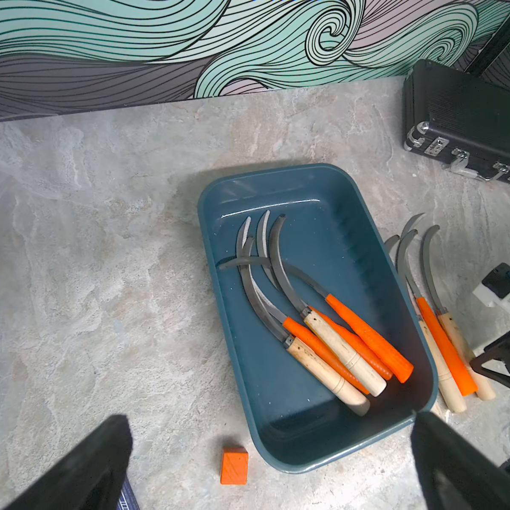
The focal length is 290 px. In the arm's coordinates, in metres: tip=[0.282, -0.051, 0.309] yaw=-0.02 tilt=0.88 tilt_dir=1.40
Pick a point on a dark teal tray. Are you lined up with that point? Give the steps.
Dark teal tray: at (331, 211)
Where the gripper would land if it went straight down: (229, 396)
Gap right in the image ~ 0.158 m
Gap up in the image ~ 0.268 m
Image right, in the arm's axes = (cos(yaw), sin(yaw)) = (cos(-0.02), sin(-0.02)) = (1.000, -0.020)
Image up, in the arm's axes = (-sin(yaw), cos(yaw)) = (0.020, 1.000)
Move = gap right * image right + gap up * image up = 0.158 * (1.000, -0.020) + 0.268 * (0.020, 1.000) = (0.163, 0.265) m
Goal = tip + move = (0.282, -0.051) + (0.163, 0.265) = (0.445, 0.214) m
Distance to move = sqrt(0.163**2 + 0.265**2) = 0.311 m
Lined up (within 0.02 m)? 0.311 >= 0.02, so no
